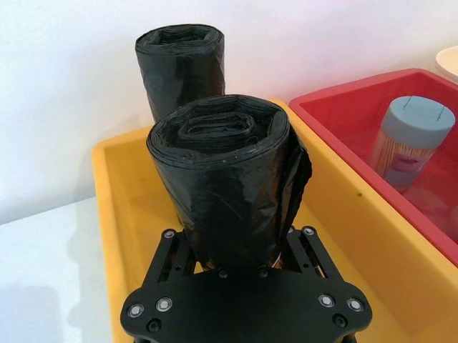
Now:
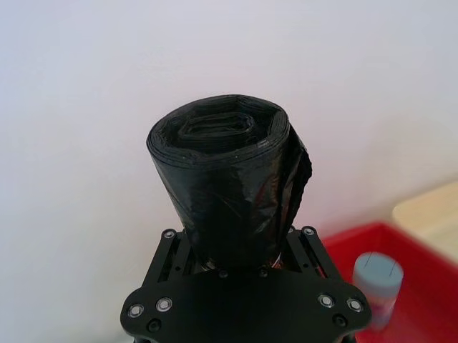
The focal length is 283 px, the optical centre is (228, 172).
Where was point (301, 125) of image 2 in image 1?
out of view
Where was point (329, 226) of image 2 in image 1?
[349, 72]
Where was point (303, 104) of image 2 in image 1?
out of view
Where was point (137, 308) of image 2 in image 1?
on the gripper
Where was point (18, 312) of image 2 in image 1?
out of view
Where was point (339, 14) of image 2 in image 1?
out of view
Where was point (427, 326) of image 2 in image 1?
[455, 188]
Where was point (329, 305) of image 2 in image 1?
on the gripper
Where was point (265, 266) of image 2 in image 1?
on the gripper
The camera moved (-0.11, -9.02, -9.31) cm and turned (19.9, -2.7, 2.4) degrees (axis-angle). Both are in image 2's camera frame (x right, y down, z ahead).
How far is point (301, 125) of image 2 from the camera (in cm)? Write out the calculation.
Match in image 1: out of view, so can't triangulate
Estimated depth: about 35.1 cm
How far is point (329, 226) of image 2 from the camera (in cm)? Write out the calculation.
Match in image 1: (349, 72)
Lens distortion: small
With the camera's turn undone = (349, 72) rotated by (-19.9, 2.7, -2.4) degrees = (355, 168)
Parallax in y = 168 - 226 = -58 px
Pixels from centre = 168 - 172 = -4 px
Depth = (focal length * move down - pixels from centre * move ahead) / parallax = (283 * (-9.02) - (-4) * (-9.31)) / (-58) = (-2552.66 - 37.24) / (-58) = -2589.9 / (-58) = 44.7 cm
